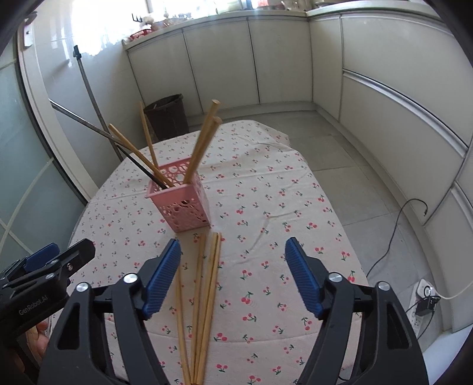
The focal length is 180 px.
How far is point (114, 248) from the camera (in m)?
0.31
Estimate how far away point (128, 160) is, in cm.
55.7
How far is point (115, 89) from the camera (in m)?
0.74
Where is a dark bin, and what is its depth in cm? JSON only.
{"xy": [166, 114], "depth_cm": 90.2}
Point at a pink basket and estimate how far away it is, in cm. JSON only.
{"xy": [183, 205], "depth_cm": 26.7}
